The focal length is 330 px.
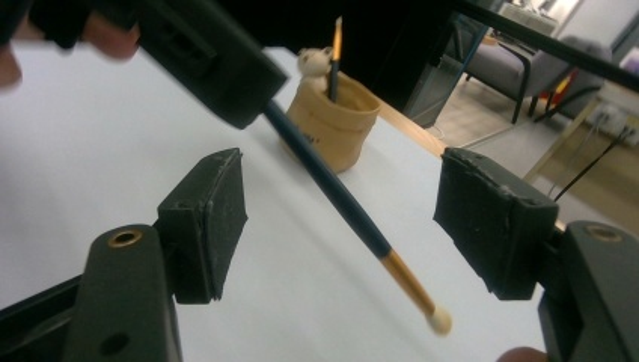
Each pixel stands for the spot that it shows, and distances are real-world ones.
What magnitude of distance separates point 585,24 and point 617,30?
0.286m

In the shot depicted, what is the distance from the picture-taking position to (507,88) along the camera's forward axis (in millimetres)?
2986

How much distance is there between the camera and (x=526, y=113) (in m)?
3.344

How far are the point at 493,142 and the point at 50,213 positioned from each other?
9.041ft

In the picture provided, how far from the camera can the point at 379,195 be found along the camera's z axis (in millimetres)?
325

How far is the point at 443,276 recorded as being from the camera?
10.48 inches

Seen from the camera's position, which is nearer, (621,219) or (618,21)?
(621,219)

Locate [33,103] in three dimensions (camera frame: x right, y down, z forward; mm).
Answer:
(-244, -67, 278)

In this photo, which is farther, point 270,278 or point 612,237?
point 270,278

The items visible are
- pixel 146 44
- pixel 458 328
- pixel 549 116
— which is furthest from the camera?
pixel 549 116

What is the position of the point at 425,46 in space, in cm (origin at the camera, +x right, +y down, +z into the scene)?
(45.2, -57.3, 137.2)

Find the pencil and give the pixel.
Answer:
(332, 187)

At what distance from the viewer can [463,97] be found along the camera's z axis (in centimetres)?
316.2

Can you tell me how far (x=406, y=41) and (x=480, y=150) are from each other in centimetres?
128.7

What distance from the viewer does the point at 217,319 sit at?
0.187 meters

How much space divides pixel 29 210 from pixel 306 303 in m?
0.184

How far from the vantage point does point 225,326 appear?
0.605 feet

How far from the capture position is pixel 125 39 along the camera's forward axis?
0.364 feet
